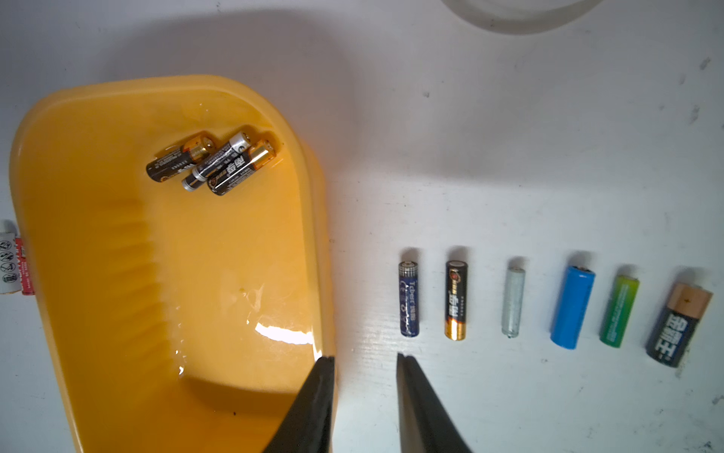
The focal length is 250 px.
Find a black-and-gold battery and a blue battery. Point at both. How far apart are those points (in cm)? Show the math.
Black-and-gold battery: at (456, 269), depth: about 16.4 cm
Blue battery: at (579, 277), depth: about 15.6 cm
Offset across the image: about 7.3 cm
Depth offset = 16.4 - 15.6 = 0.8 cm
Straight-line distance = sqrt(offset across the image^2 + depth offset^2) = sqrt(7.3^2 + 0.8^2) = 7.3 cm
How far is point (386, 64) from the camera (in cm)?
16.1
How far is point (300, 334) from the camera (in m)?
0.20
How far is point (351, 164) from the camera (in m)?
0.17
